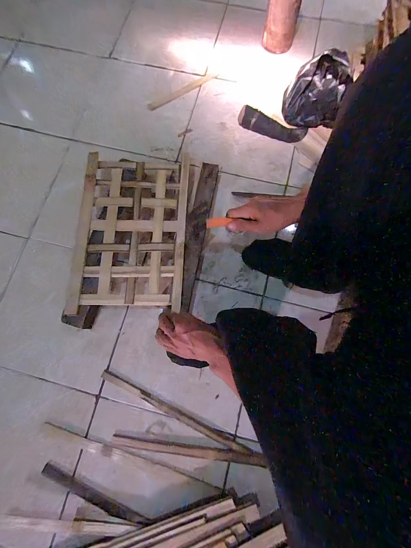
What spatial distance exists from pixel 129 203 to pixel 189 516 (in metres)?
0.636

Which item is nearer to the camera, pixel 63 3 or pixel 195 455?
pixel 195 455

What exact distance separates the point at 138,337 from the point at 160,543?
362 millimetres

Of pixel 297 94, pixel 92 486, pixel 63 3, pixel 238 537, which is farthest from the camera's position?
pixel 63 3

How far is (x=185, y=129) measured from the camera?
65.5 cm

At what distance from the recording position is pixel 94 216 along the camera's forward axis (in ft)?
1.763

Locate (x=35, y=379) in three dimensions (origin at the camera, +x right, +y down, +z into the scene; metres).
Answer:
(-0.363, 0.225, 0.500)

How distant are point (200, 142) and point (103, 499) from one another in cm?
83.8

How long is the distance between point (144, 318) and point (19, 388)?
291 mm

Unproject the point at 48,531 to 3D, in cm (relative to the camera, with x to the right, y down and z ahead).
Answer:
(-29.6, 48.6, 44.2)

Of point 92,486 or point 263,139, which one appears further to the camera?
point 263,139

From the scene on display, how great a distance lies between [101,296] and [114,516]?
41.9 centimetres

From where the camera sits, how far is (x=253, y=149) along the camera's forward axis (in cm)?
63.2

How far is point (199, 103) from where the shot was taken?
0.661 meters

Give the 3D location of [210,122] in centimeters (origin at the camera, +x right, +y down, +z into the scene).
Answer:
(1.5, -42.1, 65.0)

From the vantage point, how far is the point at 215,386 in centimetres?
50.8

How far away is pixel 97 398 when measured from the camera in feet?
1.647

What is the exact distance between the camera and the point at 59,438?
48.0cm

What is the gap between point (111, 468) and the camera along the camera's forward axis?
0.466 metres

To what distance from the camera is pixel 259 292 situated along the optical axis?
0.551 metres

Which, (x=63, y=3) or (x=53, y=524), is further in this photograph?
(x=63, y=3)

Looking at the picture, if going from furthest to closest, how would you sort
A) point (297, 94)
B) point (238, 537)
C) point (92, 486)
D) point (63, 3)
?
point (63, 3), point (297, 94), point (92, 486), point (238, 537)

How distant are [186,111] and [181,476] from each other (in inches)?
34.51
